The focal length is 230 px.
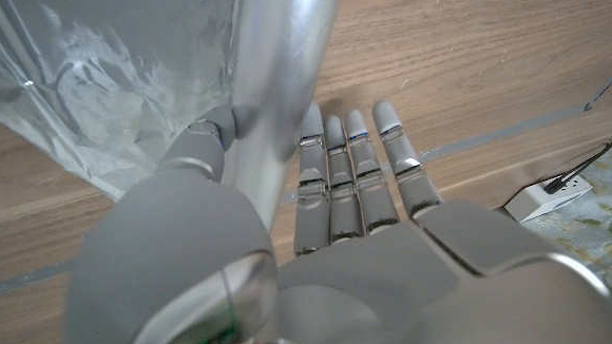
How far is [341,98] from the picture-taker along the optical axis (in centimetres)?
18.6

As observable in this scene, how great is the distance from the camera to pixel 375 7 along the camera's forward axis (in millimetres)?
146

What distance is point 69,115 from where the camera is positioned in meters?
0.130

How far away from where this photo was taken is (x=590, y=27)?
215 mm

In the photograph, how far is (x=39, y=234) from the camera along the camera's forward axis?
192mm

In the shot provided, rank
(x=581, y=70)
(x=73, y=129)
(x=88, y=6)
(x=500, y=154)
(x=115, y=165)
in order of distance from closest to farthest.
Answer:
(x=88, y=6) → (x=73, y=129) → (x=115, y=165) → (x=581, y=70) → (x=500, y=154)

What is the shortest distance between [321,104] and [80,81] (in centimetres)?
13.9

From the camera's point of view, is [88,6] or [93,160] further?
[93,160]

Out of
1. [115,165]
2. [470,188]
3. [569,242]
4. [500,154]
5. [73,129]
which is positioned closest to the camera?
[73,129]

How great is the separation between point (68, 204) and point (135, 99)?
0.364ft

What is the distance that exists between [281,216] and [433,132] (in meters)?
0.193

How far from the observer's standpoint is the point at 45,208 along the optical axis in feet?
0.580

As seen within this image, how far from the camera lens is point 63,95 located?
0.124m

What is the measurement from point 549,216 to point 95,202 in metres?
0.777

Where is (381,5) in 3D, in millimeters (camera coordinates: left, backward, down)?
(-47, -146, -94)

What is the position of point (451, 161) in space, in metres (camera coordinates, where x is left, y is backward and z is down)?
(-0.198, -0.314, -0.012)

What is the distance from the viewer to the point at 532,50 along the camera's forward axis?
213mm

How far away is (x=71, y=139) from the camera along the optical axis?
13.8cm

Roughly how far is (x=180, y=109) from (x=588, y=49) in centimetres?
38.4

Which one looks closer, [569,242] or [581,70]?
[581,70]

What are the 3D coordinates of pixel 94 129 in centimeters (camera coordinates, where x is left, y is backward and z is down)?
(12.0, -13.8, -2.2)

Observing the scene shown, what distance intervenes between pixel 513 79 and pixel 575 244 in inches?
17.59

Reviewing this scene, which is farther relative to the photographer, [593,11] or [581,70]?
[581,70]
